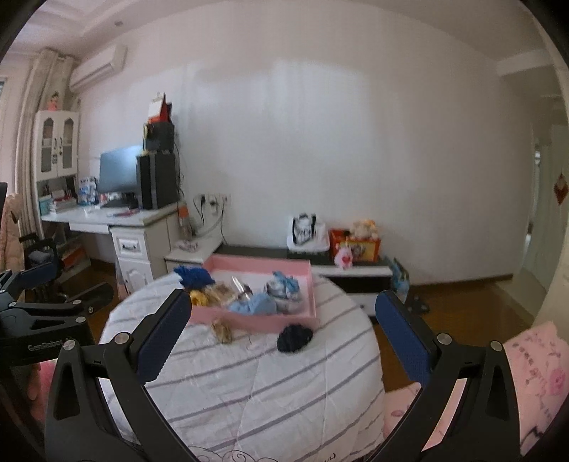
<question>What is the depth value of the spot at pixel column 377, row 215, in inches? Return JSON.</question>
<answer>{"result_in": 61.1}</answer>
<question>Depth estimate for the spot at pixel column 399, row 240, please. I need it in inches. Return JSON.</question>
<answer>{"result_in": 63.1}</answer>
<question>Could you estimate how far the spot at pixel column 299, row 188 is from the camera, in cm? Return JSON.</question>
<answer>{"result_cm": 151.9}</answer>
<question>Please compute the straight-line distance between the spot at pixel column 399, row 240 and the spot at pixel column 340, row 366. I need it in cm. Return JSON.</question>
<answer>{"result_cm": 156.1}</answer>
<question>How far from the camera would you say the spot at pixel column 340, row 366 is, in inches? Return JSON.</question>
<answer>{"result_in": 12.0}</answer>
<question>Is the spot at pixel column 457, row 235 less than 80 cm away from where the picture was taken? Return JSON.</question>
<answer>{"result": false}</answer>
